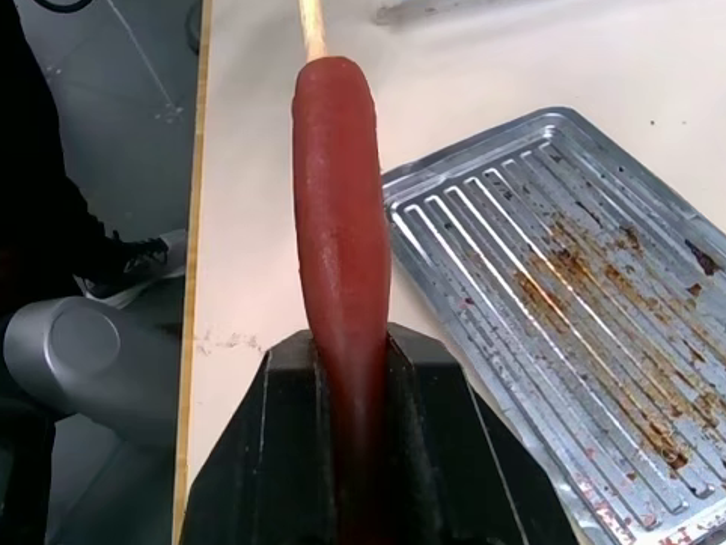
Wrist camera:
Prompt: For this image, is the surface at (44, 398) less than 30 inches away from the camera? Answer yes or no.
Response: yes

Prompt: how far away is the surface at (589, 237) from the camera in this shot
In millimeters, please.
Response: 305 millimeters

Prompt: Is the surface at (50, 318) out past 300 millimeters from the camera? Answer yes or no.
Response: yes

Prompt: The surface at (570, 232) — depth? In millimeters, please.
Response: 307 millimeters

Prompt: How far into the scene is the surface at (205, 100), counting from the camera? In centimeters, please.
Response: 39.1 centimeters

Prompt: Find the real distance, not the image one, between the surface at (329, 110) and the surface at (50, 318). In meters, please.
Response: 0.390 meters

